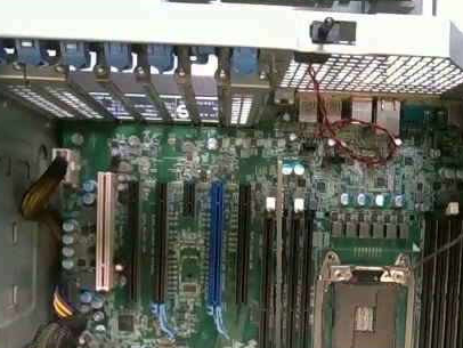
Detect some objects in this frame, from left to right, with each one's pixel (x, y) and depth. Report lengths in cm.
1. black yellow cable bundle: [34, 202]; 27.0 cm
2. white connector slot: [73, 158]; 32.4 cm
3. white connector slot: [106, 188]; 32.4 cm
4. black RAM slot: [133, 188]; 33.2 cm
5. black RAM slot: [161, 227]; 33.7 cm
6. black RAM slot: [189, 200]; 33.4 cm
7. blue expansion slot: [214, 291]; 33.6 cm
8. black RAM slot: [244, 192]; 33.5 cm
9. black RAM slot: [267, 251]; 34.0 cm
10. red wire: [329, 128]; 33.1 cm

